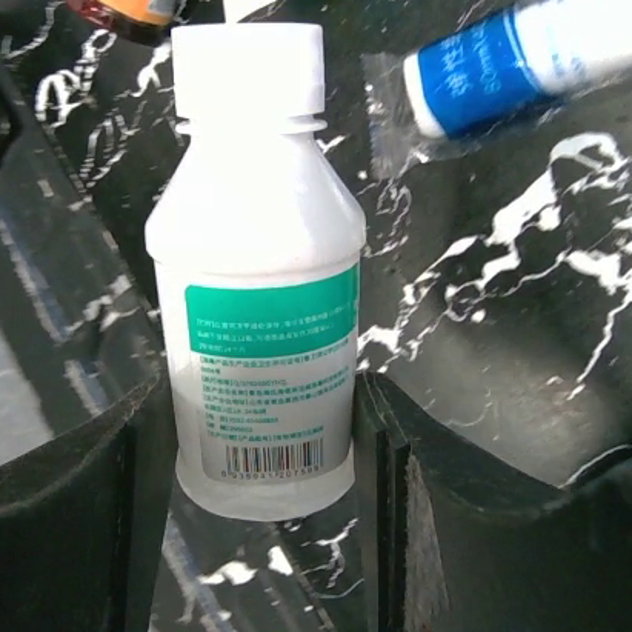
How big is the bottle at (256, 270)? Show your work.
Real span ≈ 9.7 cm
Edges: (256, 23), (256, 520)
Span in pixels = 520 - 23 = 497 px
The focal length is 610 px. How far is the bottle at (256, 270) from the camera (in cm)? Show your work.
Distance = focal length * real span / span in pixels = 610 * 9.7 / 497 = 11.9 cm
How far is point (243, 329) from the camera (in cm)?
11.3
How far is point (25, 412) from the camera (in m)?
0.39
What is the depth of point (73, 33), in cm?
31.4
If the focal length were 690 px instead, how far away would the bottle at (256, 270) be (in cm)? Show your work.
Distance = focal length * real span / span in pixels = 690 * 9.7 / 497 = 13.5 cm
